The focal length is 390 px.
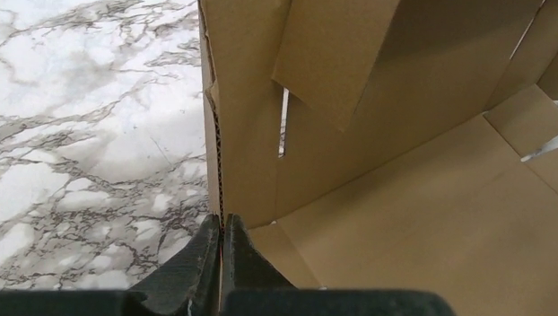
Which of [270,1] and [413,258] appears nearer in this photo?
[270,1]

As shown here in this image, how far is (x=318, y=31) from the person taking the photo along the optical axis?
0.558ft

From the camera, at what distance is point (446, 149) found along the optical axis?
0.379 m

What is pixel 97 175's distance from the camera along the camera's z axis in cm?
27.8

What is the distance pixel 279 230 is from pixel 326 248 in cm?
3.7

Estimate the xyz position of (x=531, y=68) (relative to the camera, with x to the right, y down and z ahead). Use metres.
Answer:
(0.250, -0.088, 0.413)

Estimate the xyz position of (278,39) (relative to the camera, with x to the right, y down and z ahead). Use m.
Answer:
(-0.001, -0.055, 0.183)

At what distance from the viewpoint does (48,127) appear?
29.2 centimetres

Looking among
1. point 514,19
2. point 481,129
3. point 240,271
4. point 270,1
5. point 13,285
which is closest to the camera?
point 240,271

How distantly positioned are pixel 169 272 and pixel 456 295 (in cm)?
26.7

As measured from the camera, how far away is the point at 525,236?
0.339 m

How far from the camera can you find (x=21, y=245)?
23.6cm

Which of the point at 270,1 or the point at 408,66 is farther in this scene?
the point at 408,66

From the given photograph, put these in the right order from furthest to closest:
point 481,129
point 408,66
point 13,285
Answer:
point 481,129 → point 408,66 → point 13,285

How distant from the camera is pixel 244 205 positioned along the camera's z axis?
252 millimetres

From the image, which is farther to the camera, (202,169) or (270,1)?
(202,169)

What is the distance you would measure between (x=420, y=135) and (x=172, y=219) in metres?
0.227

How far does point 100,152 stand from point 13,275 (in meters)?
0.106

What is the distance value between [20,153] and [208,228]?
22.9 centimetres

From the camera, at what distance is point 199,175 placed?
29.9cm

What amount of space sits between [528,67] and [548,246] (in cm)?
17.7

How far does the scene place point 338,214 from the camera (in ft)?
1.018

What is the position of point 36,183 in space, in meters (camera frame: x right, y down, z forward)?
(-0.175, 0.018, 0.263)
